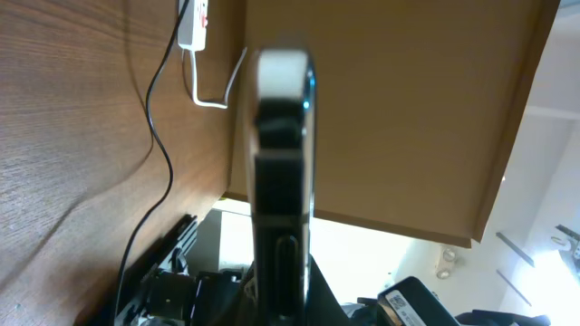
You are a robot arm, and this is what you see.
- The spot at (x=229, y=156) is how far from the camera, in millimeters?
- ~894 millimeters
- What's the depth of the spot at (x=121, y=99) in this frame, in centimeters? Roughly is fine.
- ~34 centimeters
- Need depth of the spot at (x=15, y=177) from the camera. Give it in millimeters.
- ~229 millimeters
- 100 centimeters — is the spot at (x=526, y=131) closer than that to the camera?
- No
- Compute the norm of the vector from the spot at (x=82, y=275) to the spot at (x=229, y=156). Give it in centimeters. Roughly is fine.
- ~59 centimeters
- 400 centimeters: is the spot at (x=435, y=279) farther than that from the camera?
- No
